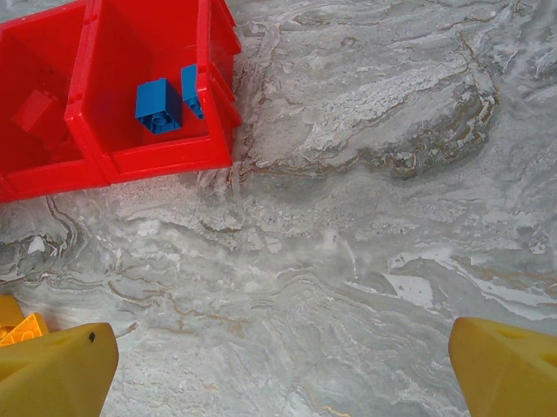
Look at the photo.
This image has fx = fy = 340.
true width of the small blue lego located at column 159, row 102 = 4.2 cm
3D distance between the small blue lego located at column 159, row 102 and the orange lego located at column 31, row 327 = 23.1 cm
